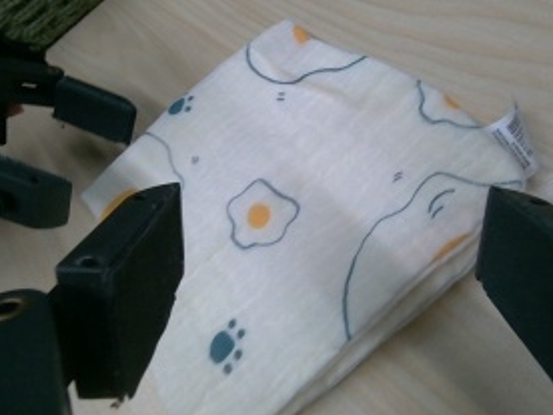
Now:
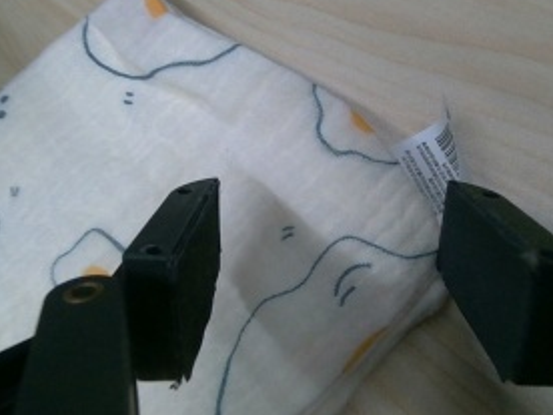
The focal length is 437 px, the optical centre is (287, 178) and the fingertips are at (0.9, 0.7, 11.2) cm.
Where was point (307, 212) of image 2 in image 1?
[411, 161]
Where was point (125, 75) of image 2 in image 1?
[278, 81]
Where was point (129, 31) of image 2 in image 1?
[283, 51]
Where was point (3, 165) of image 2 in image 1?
[188, 142]
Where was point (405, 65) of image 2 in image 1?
[484, 76]
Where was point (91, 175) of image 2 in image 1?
[255, 146]
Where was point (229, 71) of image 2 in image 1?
[359, 73]
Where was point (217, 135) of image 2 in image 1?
[348, 117]
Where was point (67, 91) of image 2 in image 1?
[234, 93]
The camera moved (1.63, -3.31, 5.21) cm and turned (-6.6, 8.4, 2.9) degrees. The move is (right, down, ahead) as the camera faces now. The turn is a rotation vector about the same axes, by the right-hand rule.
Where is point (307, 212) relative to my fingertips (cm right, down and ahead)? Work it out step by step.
Match in image 1: (411, 161)
Lens distortion: small
With the camera's turn undone = (411, 161) rotated by (6.6, -8.4, -2.9) degrees = (343, 107)
Parallax in y = 107 - 212 = -105 px
Pixels from centre = 107 - 178 = -71 px
Depth = (focal length * move down - pixels from centre * move ahead) / parallax = (437 * (-3.31) - (-71) * 5.21) / (-105) = (-1446.47 - (-369.91)) / (-105) = -1076.56 / (-105) = 10.3 cm
Right of the camera = (x - centre x) * depth / focal length = (307 - 287) * 10.3 / 437 = 0.5 cm
Down from the camera = (y - centre y) * depth / focal length = (212 - 178) * 10.3 / 437 = 0.8 cm
From the fingertips = (right, down, depth) - fingertips = (0.5, 0.8, 10.3) - (0.9, 0.7, 11.2) = (-0.4, 0.1, -0.9) cm
If I closed now, would that point be between the fingertips? yes
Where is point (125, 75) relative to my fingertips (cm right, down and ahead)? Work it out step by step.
Match in image 1: (278, 81)
Lens distortion: small
With the camera's turn undone = (278, 81) rotated by (6.6, -8.4, -2.9) degrees = (205, 27)
Parallax in x = 205 - 125 = 80 px
Pixels from centre = 205 - 287 = -82 px
Depth = (focal length * move right - pixels from centre * move ahead) / parallax = (437 * 1.63 - (-82) * 5.21) / 80 = (712.31 - (-427.22)) / 80 = 1139.53 / 80 = 14.2 cm
Right of the camera = (x - centre x) * depth / focal length = (125 - 287) * 14.2 / 437 = -5.3 cm
Down from the camera = (y - centre y) * depth / focal length = (75 - 178) * 14.2 / 437 = -3.3 cm
From the fingertips = (right, down, depth) - fingertips = (-5.3, -3.3, 14.2) - (0.9, 0.7, 11.2) = (-6.2, -4.0, 3.0) cm
If I closed now, would that point be between the fingertips? no
